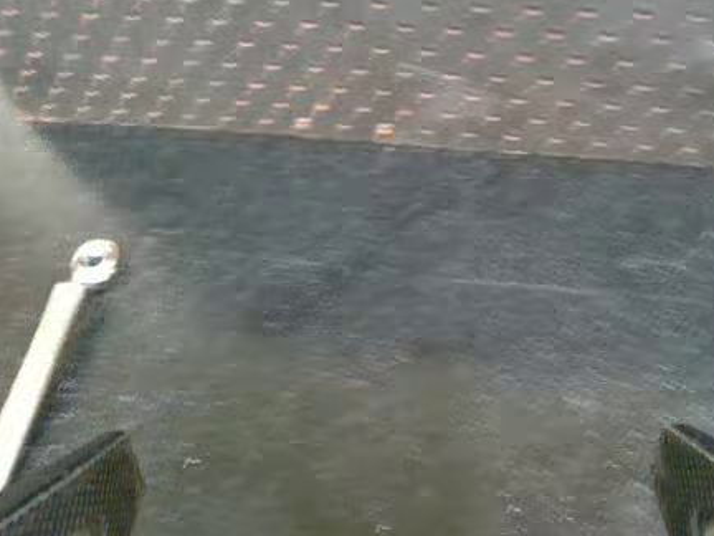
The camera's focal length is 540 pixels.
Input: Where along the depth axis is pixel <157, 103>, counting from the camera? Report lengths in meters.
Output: The depth of pixel <157, 103> is 0.356 m.
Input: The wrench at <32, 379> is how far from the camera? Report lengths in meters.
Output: The wrench at <32, 379> appears at a camera distance of 0.269 m.
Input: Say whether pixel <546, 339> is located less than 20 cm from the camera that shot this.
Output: no
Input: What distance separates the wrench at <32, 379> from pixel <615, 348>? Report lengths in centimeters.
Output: The wrench at <32, 379> and pixel <615, 348> are 28.6 cm apart.
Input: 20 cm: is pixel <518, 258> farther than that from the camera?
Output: yes
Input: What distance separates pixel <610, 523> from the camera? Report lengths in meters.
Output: Along the camera's viewing axis, pixel <610, 523> is 0.214 m out.
